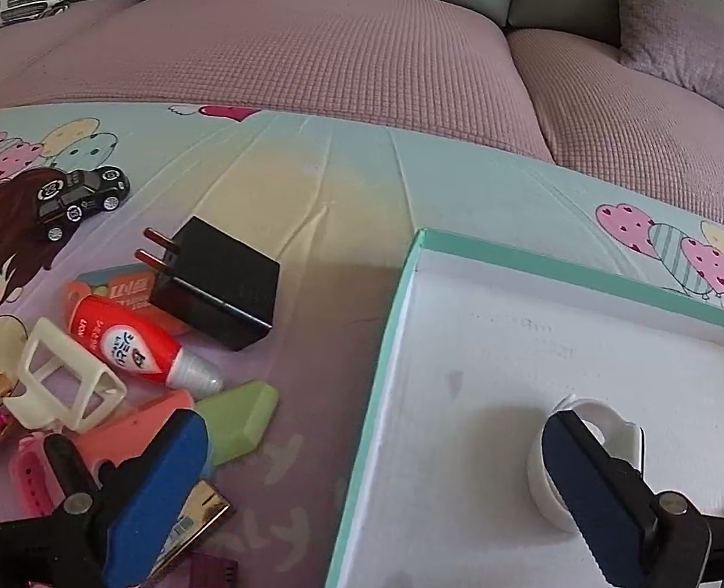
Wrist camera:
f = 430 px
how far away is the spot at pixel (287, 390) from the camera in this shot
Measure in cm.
18.7 centimeters.

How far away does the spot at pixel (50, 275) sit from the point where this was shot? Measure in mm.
207 millimeters.

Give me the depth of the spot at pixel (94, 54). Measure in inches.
16.7 inches.

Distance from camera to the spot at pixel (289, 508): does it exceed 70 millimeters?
Yes.

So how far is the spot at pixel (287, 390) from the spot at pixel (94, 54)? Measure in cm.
54.6 centimeters.

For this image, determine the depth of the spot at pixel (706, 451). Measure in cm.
16.8 centimeters.

